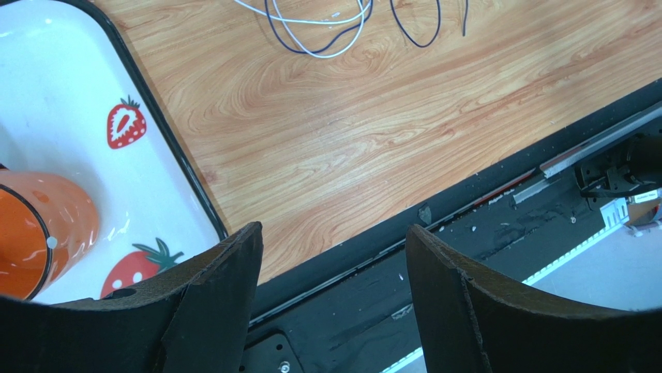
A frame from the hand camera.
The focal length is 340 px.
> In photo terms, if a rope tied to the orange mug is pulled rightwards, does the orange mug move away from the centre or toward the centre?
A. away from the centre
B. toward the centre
B. toward the centre
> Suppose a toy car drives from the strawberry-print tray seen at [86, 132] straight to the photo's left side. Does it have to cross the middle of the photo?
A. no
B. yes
A. no
